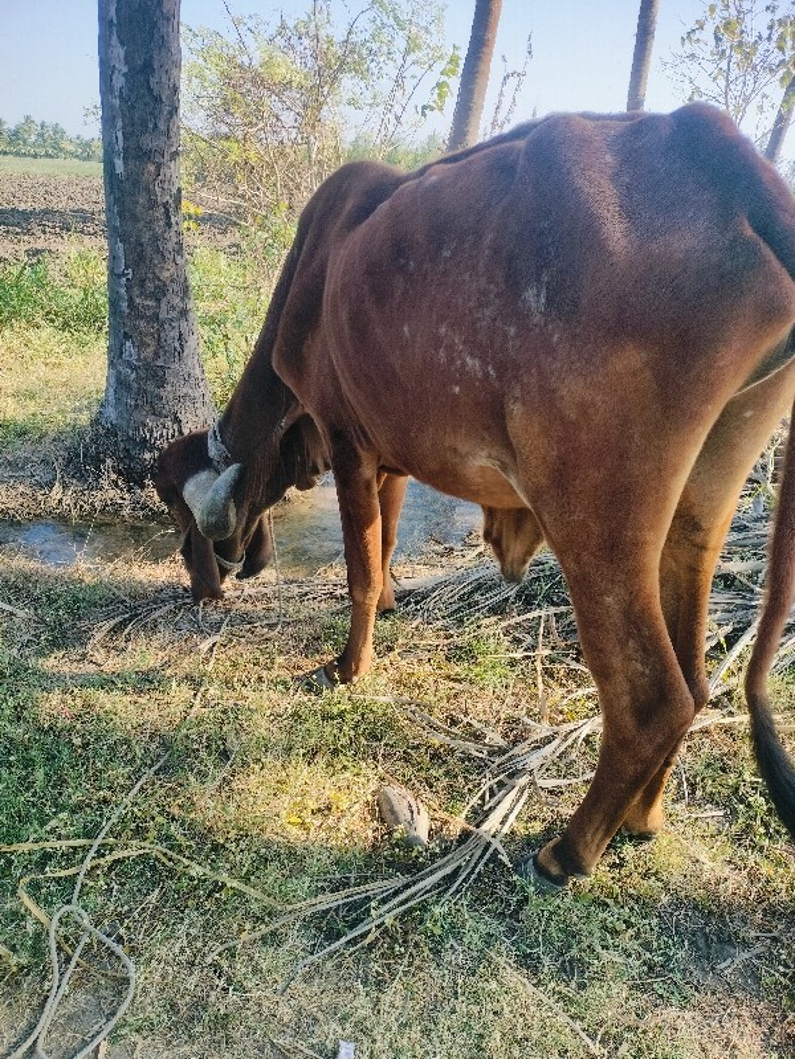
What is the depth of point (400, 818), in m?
2.787
